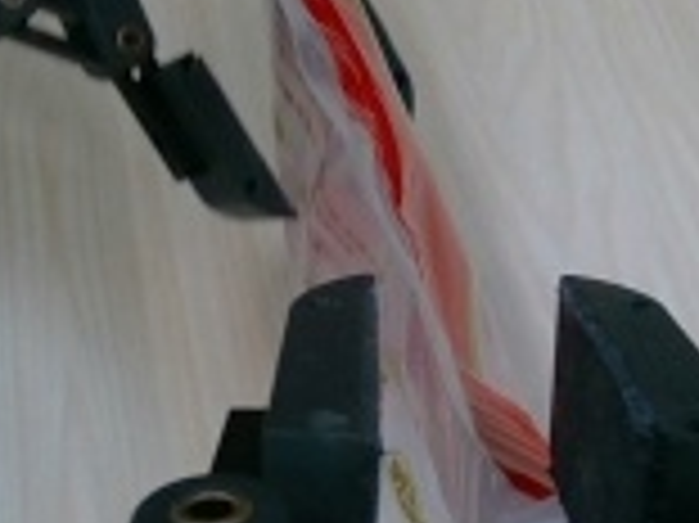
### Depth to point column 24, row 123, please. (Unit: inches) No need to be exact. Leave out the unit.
14

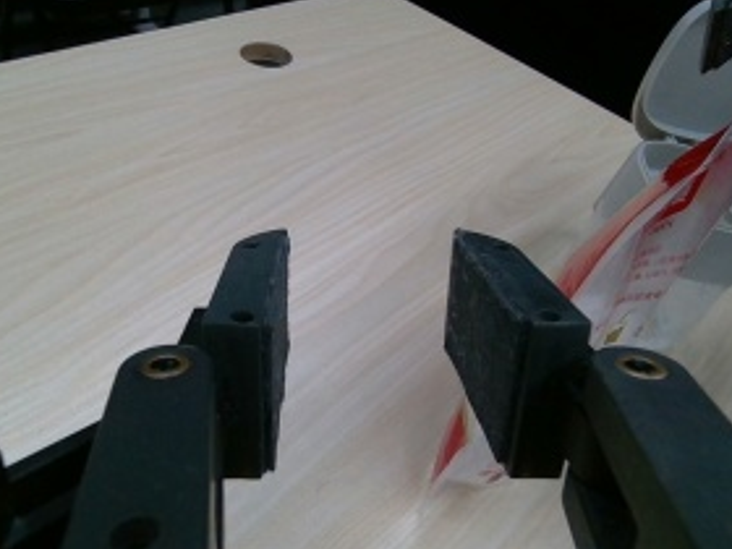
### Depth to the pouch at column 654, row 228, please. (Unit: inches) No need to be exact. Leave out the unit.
7

